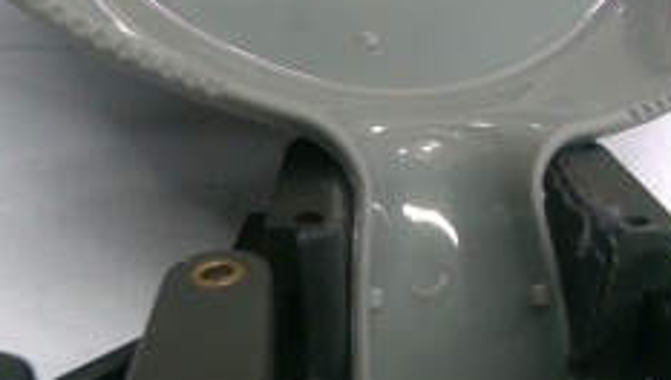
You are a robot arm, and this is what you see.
<question>In the actual world, the point at column 485, row 82 is how far from the dustpan located at column 367, row 10? Answer in mm.</question>
<answer>About 25 mm</answer>
<question>What is the distance between the point at column 522, row 27 and the point at column 669, row 165, measured point to point? Answer in mm.</question>
<answer>About 63 mm</answer>
<question>distance from the point at column 407, row 372 to the point at column 352, row 76? Answer in mm.</question>
<answer>About 56 mm</answer>
<question>What distance is there between the point at column 38, row 292 and the point at column 321, row 202? Answer in mm.</question>
<answer>About 58 mm</answer>
